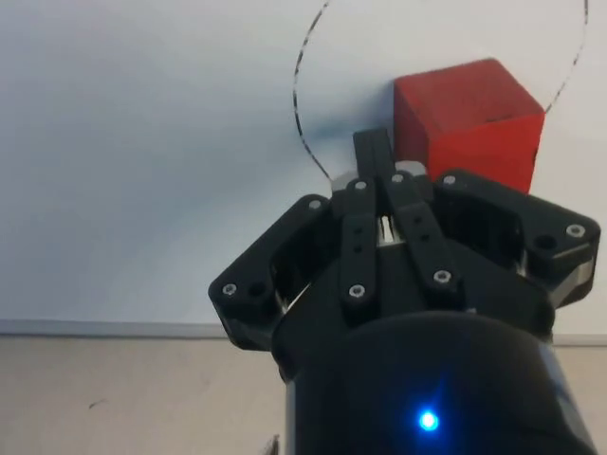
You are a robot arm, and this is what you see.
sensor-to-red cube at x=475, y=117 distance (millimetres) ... 244
